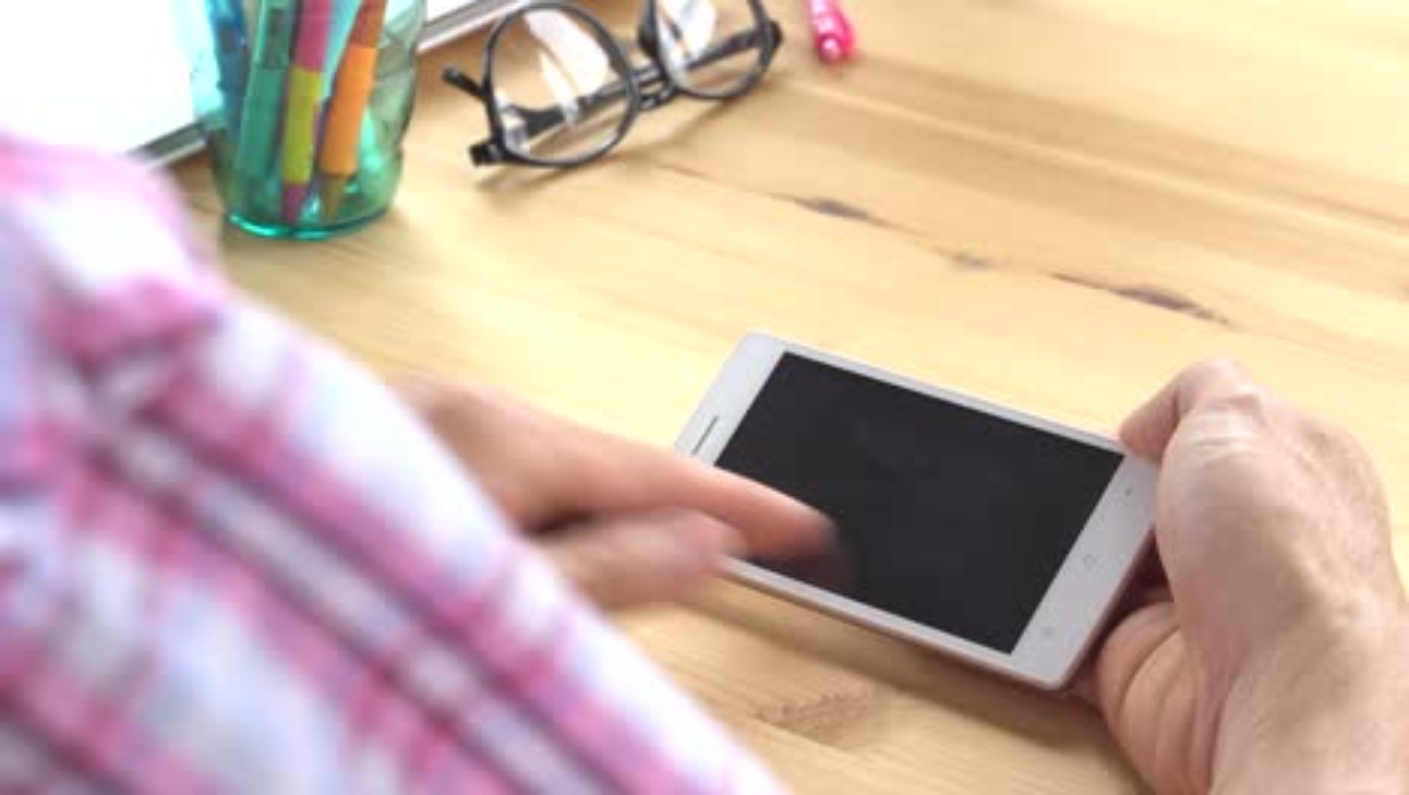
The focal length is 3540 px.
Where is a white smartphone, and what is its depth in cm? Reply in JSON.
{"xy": [931, 504], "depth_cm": 104.8}
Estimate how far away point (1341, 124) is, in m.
1.284
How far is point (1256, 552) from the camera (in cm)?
99.9
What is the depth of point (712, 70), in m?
1.285
